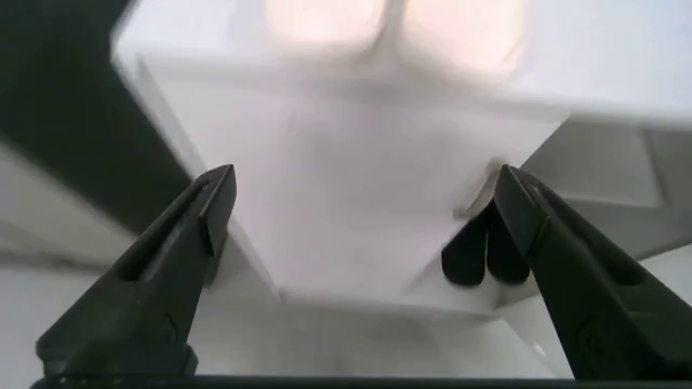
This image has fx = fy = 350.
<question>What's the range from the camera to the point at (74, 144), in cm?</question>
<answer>~47.3 cm.</answer>
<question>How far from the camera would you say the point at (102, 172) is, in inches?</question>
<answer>~20.9 in.</answer>
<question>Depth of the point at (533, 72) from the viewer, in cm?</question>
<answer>~27.7 cm.</answer>
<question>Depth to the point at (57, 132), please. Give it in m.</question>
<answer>~0.447 m.</answer>
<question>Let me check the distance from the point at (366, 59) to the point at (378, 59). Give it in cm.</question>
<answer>~1.0 cm.</answer>
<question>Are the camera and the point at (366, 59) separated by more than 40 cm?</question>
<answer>Nope.</answer>
